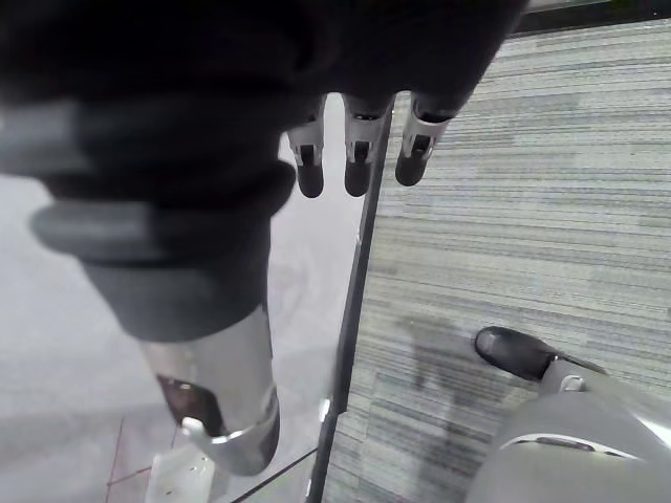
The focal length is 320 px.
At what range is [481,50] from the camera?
0.06m

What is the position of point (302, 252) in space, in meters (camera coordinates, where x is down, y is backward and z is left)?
(-0.017, -0.511, 0.039)

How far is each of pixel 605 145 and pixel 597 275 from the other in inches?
8.96

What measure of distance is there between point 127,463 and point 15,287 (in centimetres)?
19.2

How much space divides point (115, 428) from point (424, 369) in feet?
1.65

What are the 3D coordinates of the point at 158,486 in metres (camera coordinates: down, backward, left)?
(0.232, -0.326, 0.173)

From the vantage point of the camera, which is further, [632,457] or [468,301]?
[468,301]

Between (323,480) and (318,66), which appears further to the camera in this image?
(323,480)

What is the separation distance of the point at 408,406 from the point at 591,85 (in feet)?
2.23

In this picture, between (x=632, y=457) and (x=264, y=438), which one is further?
(x=632, y=457)

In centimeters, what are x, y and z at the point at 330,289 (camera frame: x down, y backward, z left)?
(5.2, -61.0, -0.8)

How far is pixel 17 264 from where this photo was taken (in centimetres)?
21.4

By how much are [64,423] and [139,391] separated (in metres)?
0.06

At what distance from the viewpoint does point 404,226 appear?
69.1 cm

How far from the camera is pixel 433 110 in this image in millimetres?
110

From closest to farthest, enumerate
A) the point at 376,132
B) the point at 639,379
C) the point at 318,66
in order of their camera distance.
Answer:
1. the point at 318,66
2. the point at 376,132
3. the point at 639,379

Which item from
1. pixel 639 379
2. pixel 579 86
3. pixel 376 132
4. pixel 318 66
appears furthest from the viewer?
pixel 579 86

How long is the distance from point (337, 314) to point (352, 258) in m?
0.13

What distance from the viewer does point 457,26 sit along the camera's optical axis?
5.5 cm

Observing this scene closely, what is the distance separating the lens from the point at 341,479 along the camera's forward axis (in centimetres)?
64.4

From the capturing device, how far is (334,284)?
62.2 cm

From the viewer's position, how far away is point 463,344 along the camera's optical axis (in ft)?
1.92

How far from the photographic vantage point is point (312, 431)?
1.997 ft
